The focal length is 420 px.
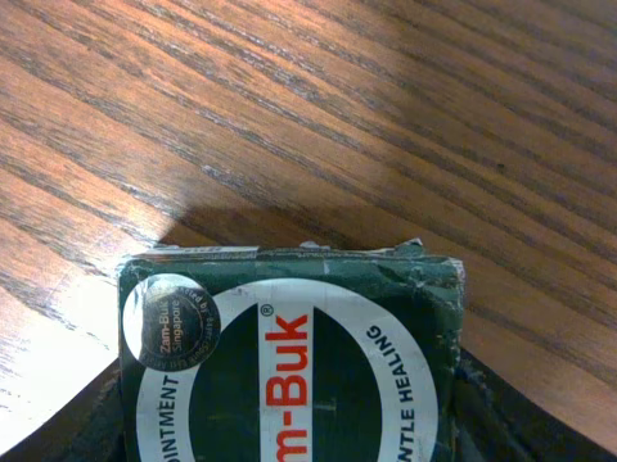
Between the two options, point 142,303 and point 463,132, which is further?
point 463,132

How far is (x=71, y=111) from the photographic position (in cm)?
9.2

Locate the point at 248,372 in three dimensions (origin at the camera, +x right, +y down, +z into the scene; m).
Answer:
(-0.010, 0.024, 0.069)

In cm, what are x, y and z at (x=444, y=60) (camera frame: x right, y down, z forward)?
(3.1, -4.0, 9.9)

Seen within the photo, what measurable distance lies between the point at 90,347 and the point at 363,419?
6.7 centimetres

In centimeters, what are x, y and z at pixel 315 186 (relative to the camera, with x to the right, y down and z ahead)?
(0.1, -1.0, 9.9)

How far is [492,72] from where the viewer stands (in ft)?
0.33

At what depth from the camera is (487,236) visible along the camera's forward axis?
4.07 inches

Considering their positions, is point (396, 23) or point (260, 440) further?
point (396, 23)

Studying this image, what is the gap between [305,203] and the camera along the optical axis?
9.9 centimetres

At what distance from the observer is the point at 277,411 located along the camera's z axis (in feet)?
0.23

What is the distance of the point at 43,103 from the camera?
0.09 metres

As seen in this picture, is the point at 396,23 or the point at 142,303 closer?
the point at 142,303

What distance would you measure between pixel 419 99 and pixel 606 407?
0.09 m

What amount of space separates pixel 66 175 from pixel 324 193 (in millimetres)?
61

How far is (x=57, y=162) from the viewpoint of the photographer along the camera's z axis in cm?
9.3

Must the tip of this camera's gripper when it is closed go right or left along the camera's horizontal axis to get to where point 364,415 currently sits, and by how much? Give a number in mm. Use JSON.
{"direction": "right", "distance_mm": 17}

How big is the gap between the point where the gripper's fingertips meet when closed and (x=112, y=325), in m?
0.04

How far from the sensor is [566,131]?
103 mm

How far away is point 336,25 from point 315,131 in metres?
0.03

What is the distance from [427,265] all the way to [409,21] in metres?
0.06

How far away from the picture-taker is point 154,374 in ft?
0.22

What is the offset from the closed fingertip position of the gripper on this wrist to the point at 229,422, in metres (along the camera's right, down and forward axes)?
(-0.005, -0.002, -0.026)

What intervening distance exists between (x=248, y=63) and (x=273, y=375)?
0.07m
